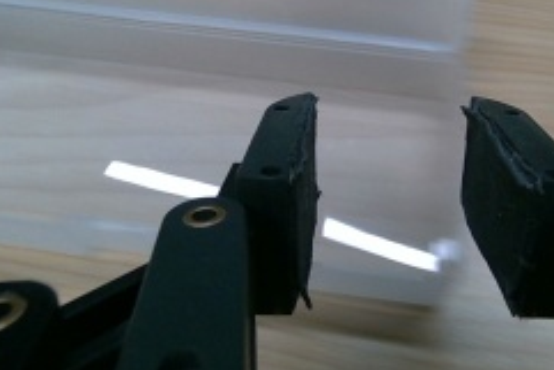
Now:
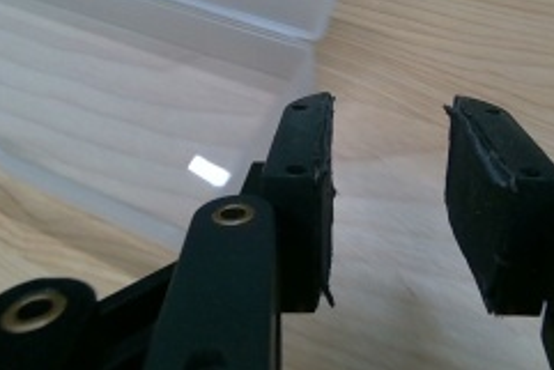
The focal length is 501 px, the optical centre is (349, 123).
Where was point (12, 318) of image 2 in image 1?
on the gripper
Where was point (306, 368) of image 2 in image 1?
hidden
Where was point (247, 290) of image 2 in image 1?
on the gripper
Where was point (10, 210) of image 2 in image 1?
out of view
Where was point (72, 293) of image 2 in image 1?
on the gripper
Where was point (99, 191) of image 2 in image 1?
out of view
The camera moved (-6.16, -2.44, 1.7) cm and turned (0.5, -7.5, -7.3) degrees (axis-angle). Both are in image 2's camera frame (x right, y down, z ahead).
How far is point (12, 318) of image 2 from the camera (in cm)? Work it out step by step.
In image 1: it moves with the camera, so can't triangulate
Estimated depth: about 5.5 cm
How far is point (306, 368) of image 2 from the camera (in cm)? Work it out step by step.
In image 1: hidden, so can't triangulate
Estimated depth: about 12.0 cm
